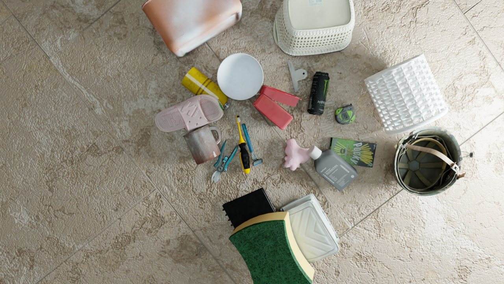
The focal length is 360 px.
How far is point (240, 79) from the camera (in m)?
1.118
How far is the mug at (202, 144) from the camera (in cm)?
117.4
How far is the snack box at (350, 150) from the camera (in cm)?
120.7
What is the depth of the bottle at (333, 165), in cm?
117.4
